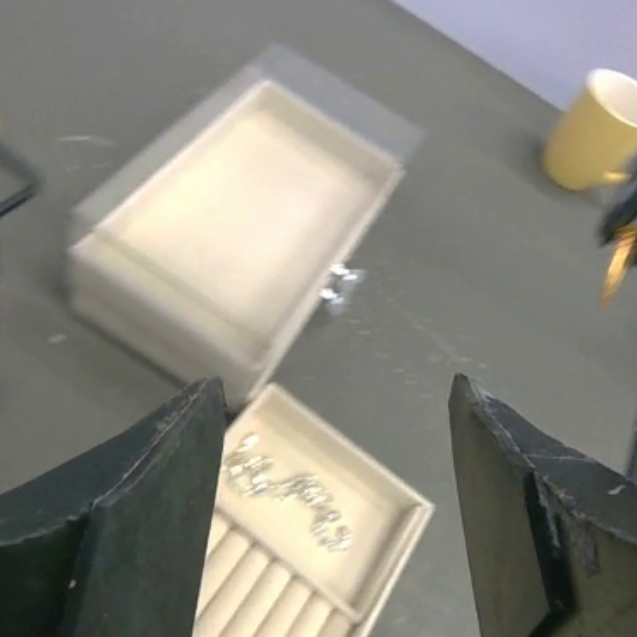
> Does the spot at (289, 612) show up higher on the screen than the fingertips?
No.
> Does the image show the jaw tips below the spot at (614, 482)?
No.
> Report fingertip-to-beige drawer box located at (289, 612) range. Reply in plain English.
10.8 in.
